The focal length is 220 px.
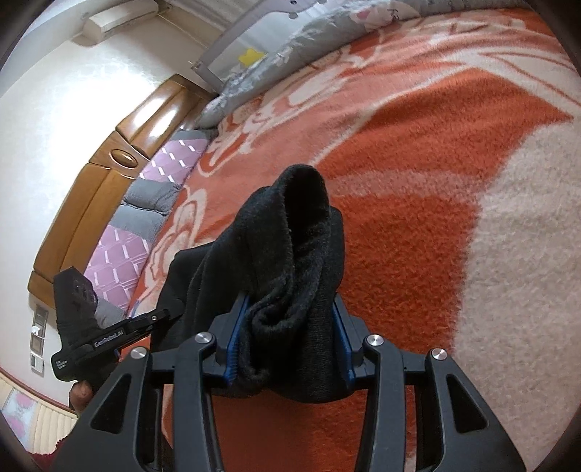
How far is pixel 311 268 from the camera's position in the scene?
10.3cm

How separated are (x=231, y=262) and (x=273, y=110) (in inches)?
24.74

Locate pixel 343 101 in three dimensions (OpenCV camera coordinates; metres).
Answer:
(0.102, -0.255, 0.345)

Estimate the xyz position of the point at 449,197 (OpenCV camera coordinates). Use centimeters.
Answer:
(13.1, -3.4, 14.4)

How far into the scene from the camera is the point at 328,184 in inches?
10.23

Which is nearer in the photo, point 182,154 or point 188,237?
point 188,237

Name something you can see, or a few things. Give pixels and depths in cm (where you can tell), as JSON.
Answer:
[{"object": "blanket", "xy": [435, 182], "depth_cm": 15.9}, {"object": "wooden headboard", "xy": [94, 182]}, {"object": "pants", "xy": [301, 236], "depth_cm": 11.6}]

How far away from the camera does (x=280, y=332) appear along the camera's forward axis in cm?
8.9

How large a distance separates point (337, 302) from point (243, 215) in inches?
2.64

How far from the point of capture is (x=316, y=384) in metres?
0.09

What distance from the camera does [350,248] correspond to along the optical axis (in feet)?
0.64

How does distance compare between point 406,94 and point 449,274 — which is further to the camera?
point 406,94

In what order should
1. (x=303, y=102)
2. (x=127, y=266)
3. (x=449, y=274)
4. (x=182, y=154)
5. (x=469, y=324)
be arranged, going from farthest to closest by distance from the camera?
1. (x=182, y=154)
2. (x=127, y=266)
3. (x=303, y=102)
4. (x=449, y=274)
5. (x=469, y=324)

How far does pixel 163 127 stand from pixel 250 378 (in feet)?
5.04

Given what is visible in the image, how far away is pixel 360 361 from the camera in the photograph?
69 millimetres

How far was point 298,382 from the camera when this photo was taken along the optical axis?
0.10 meters

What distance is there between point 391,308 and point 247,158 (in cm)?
47.1

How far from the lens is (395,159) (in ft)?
0.67
